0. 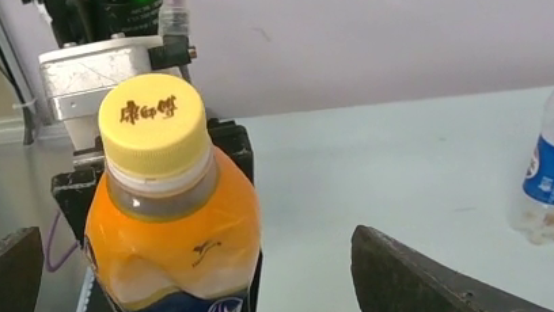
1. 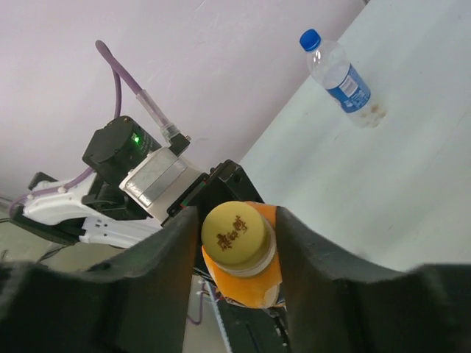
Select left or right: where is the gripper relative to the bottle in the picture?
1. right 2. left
2
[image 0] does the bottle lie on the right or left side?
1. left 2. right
1
